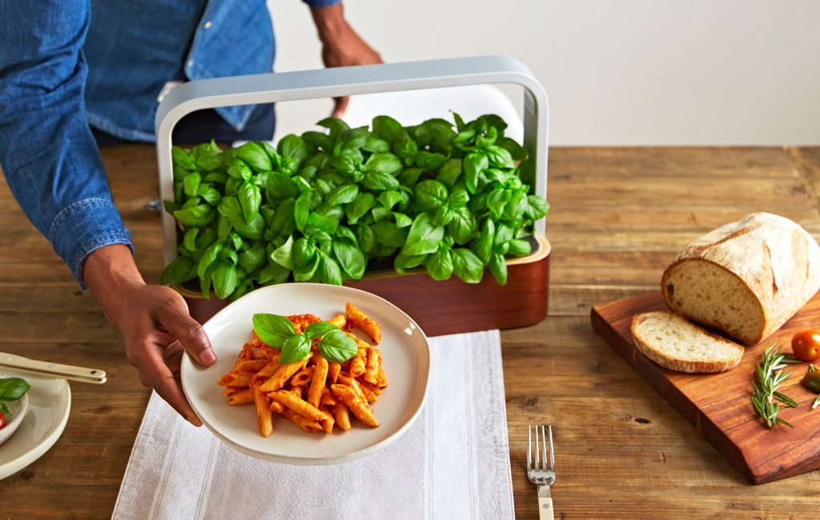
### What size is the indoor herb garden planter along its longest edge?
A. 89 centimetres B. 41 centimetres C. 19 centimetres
B

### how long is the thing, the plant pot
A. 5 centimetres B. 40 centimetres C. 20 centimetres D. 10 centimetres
B

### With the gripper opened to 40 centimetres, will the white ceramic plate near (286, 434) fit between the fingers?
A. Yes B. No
A

